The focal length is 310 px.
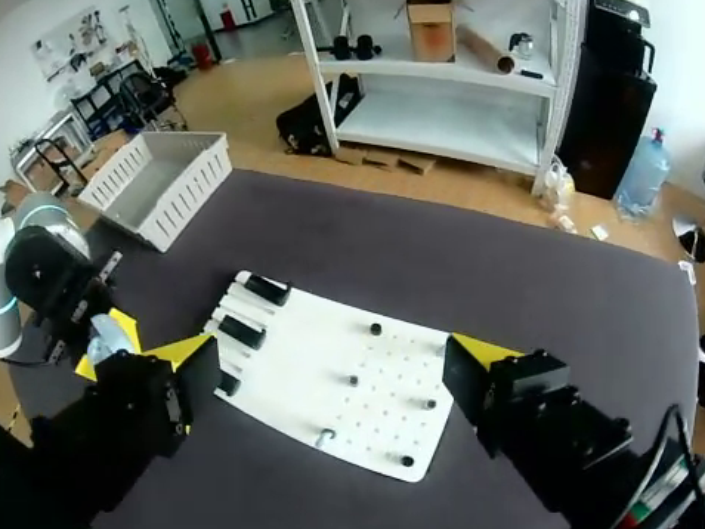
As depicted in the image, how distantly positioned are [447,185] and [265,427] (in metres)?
1.383

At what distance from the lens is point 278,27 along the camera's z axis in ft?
11.547

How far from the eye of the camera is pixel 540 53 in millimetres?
1065

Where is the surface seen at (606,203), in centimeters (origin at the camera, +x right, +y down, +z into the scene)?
(132.5, -27.0, 120.2)

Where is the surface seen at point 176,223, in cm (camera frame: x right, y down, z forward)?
(-29.4, -6.2, 46.3)

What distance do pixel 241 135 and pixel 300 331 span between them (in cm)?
207.6

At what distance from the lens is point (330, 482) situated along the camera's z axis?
0.826 ft

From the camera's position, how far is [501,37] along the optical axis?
1.128 m

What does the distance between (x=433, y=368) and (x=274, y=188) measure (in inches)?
14.67

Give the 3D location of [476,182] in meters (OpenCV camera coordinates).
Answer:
(0.616, -0.392, 1.420)

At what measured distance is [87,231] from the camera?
1.743ft

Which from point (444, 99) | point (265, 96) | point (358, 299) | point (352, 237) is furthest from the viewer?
point (265, 96)

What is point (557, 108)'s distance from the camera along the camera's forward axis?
936 mm

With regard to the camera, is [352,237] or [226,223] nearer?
[352,237]

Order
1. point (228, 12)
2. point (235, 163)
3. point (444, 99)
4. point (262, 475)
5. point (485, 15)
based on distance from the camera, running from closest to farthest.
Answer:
point (262, 475)
point (485, 15)
point (444, 99)
point (235, 163)
point (228, 12)

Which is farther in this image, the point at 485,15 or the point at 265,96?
the point at 265,96

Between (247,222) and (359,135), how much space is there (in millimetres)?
1257

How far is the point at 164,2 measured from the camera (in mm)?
2267

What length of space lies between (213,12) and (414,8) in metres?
3.602

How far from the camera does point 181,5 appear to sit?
2443 millimetres

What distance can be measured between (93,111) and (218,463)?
12.564ft

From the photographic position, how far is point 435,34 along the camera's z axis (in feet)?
3.143
